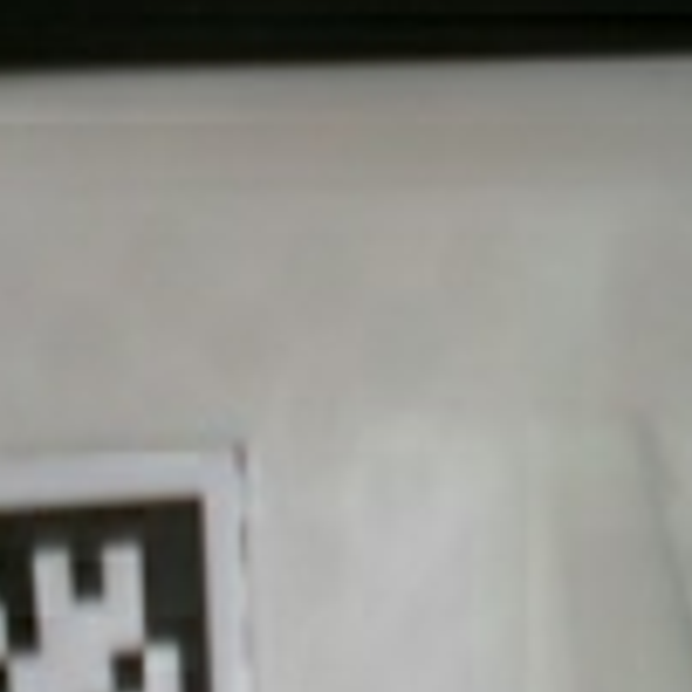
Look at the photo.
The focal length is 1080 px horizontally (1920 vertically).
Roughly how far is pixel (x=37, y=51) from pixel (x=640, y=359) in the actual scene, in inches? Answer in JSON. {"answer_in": 1.8}
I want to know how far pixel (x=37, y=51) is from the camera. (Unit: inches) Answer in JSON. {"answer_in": 3.2}
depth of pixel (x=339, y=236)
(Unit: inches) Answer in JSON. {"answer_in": 2.8}
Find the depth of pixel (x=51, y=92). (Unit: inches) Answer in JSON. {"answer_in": 3.0}
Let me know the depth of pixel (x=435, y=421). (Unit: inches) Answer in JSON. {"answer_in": 3.0}
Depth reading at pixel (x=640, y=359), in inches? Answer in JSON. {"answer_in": 2.9}
